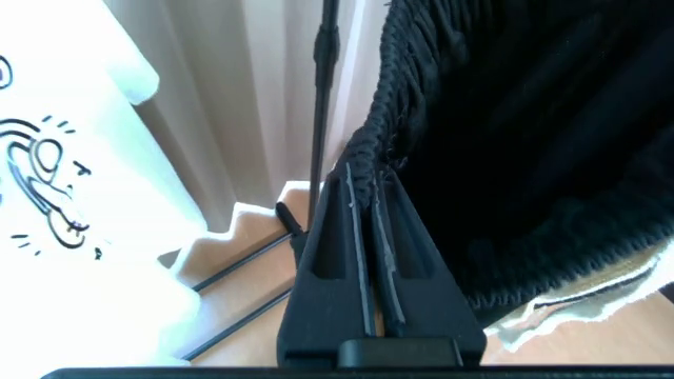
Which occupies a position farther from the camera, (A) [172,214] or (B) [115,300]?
(A) [172,214]

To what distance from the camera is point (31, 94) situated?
0.35 m

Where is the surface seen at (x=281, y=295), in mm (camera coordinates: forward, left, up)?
(1086, 160, -335)

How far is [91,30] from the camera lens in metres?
0.40

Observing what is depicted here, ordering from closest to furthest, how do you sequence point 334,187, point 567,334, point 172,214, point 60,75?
point 334,187
point 60,75
point 172,214
point 567,334

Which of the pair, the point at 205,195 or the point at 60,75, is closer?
the point at 60,75

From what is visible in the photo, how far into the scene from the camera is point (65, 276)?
358 mm

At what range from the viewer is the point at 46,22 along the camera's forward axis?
0.35m

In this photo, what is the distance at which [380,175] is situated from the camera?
11.8 centimetres

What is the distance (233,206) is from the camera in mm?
1103

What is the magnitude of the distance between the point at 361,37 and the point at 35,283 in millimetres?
707

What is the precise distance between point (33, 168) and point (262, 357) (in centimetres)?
80.2

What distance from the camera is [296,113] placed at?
0.85 meters

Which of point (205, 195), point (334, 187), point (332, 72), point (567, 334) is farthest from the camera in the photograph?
point (567, 334)

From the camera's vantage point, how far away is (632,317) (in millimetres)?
1148

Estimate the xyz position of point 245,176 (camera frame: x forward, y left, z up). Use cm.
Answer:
(98.2, 24.7, 3.9)

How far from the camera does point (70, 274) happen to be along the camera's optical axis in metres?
0.36

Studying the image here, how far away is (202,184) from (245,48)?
1.263 feet

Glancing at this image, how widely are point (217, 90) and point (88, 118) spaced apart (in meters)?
0.29

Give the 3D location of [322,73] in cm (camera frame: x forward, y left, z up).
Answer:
(46.9, 1.3, 16.0)

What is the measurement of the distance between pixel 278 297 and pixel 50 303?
0.77 metres

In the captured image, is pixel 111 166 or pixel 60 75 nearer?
pixel 60 75

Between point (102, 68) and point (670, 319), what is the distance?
5.629 ft
